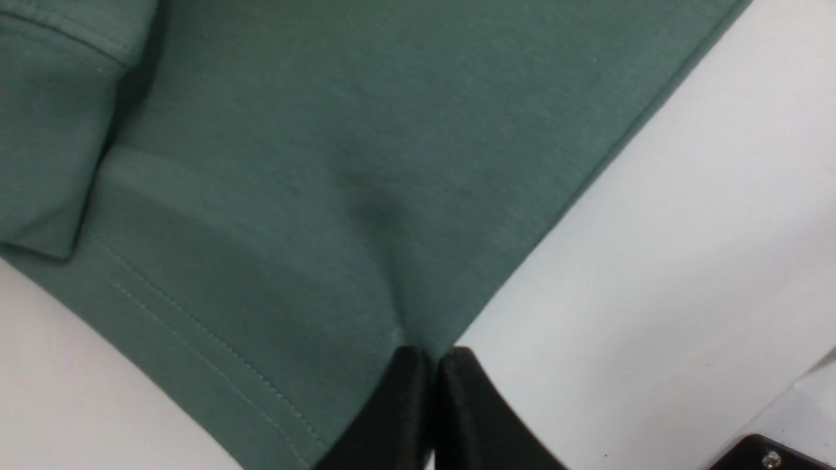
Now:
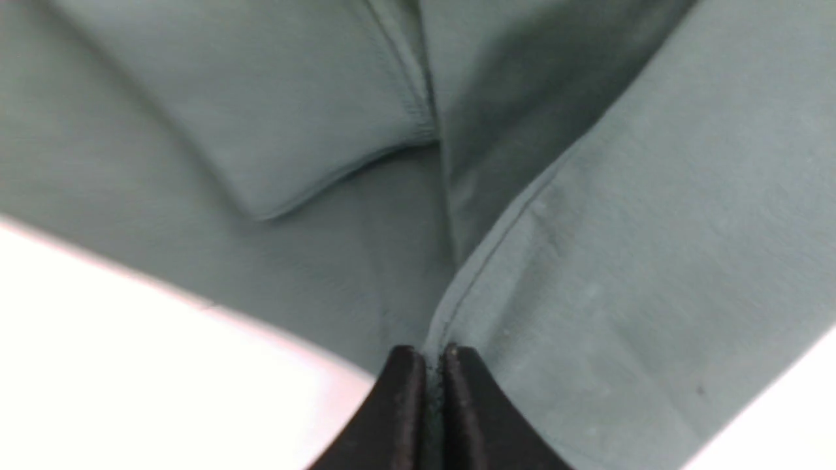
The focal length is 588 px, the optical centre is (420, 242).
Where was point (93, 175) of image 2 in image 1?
out of view
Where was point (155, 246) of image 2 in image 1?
out of view
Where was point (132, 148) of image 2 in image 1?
out of view
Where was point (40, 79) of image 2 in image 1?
out of view
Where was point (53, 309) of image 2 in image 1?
out of view
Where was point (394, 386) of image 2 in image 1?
on the gripper
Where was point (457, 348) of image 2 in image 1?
on the gripper
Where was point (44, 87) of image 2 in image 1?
out of view
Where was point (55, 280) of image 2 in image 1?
out of view
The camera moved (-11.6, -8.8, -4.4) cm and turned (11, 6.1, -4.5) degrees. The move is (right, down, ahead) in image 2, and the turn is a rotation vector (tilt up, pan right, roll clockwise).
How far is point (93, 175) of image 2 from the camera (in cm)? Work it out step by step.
Same point in image 1: out of view, so can't triangulate
Estimated depth ≈ 15.1 cm
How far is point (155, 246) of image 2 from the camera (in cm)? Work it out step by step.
Same point in image 1: out of view, so can't triangulate
Estimated depth ≈ 15.9 cm
